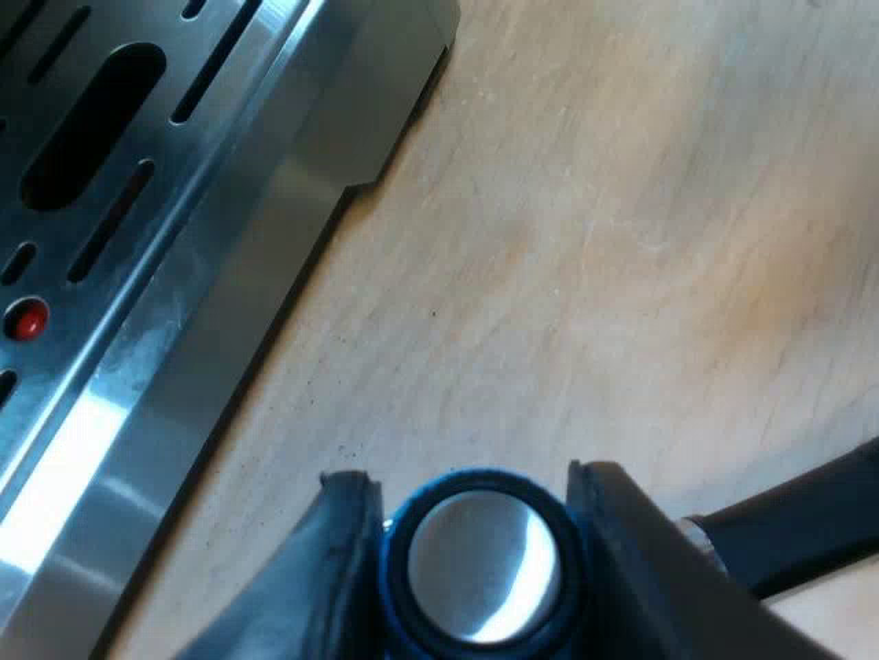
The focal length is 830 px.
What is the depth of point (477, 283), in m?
0.249
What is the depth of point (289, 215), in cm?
21.9
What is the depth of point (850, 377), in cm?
22.5
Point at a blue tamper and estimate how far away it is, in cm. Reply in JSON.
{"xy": [481, 564], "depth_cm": 9.9}
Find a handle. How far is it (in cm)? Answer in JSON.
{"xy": [804, 530], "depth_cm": 18.1}
